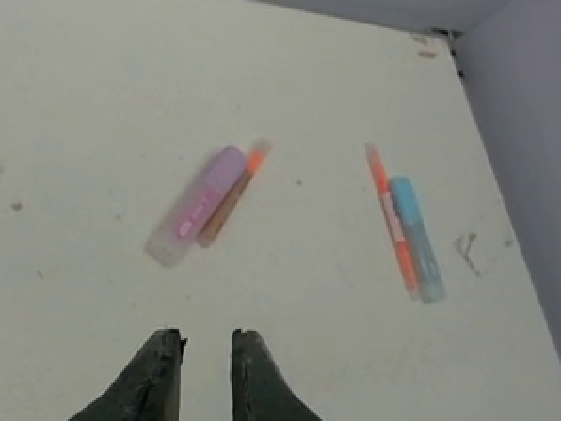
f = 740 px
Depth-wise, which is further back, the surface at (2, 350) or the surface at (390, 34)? the surface at (390, 34)
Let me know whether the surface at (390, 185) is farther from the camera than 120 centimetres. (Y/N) N
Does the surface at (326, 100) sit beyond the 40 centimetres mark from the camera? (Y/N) Y
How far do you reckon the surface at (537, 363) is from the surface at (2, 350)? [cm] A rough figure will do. approximately 52 centimetres
